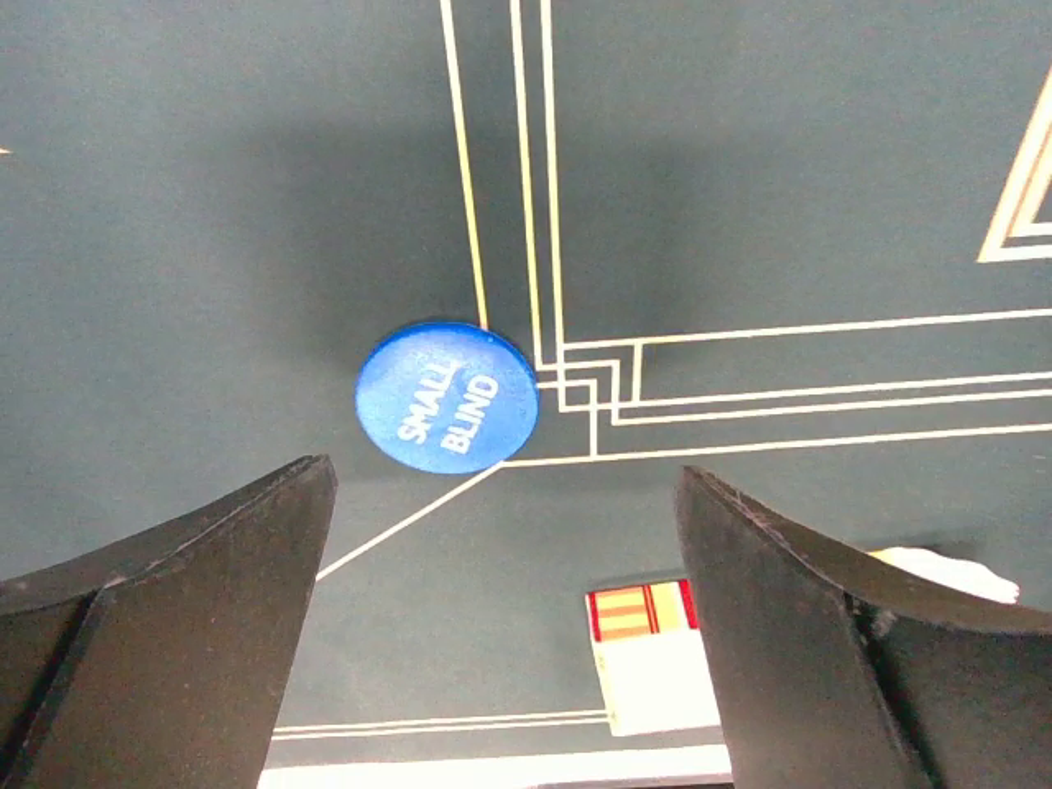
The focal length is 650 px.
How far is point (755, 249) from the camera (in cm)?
15.2
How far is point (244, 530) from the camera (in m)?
0.105
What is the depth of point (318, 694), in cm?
26.9
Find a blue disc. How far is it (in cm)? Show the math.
Pixel: (446, 400)
Edge pixels: (354, 397), (538, 397)
Size in pixels = 538 - 354 = 184 px
Real size ≈ 4.9 cm
Depth = focal length · real size / size in pixels = 650 · 4.9 / 184 = 17.3 cm
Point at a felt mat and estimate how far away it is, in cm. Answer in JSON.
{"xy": [199, 247], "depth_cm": 14.9}
